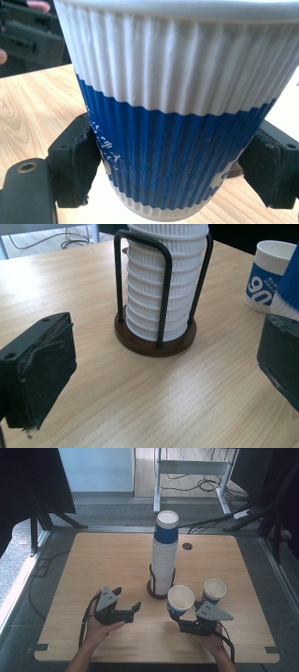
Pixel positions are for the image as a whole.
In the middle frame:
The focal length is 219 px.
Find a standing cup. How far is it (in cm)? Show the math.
Location: (270, 277)
Edges: (251, 308), (278, 241)
Size in pixels = √((278 − 251)² + (308 − 241)²) = 72 px
Real size ≈ 10.8 cm
Depth = focal length × real size / size in pixels = 219 × 10.8 / 72 = 32.9 cm
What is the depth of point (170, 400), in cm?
21.4
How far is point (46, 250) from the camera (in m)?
1.901
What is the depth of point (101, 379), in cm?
22.6
